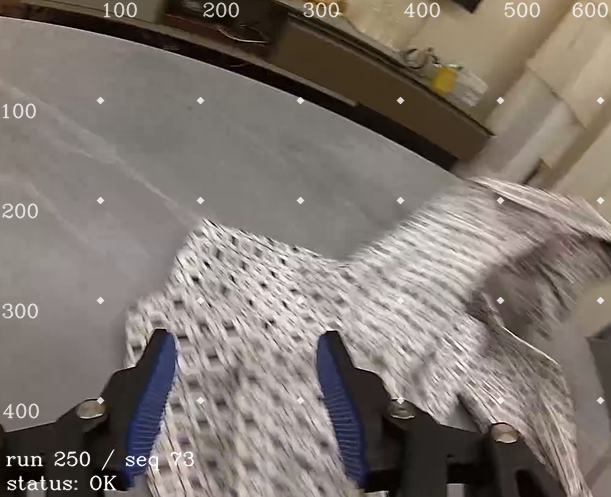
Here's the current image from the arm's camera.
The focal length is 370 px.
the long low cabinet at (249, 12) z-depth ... 1427 millimetres
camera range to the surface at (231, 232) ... 315 millimetres
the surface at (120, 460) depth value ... 61 millimetres
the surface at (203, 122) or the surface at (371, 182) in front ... the surface at (203, 122)
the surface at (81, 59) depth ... 362 millimetres
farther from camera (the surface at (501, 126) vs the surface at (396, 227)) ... the surface at (501, 126)
